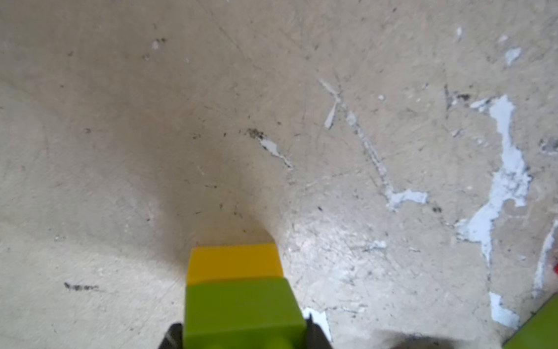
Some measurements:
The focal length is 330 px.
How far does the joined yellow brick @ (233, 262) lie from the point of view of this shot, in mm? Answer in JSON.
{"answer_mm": 113}
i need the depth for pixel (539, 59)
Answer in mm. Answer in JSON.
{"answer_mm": 120}
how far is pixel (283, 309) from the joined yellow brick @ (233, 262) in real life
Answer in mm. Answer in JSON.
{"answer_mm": 27}
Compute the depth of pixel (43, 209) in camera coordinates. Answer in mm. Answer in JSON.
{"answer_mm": 110}
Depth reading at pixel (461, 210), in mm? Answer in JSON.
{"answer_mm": 133}
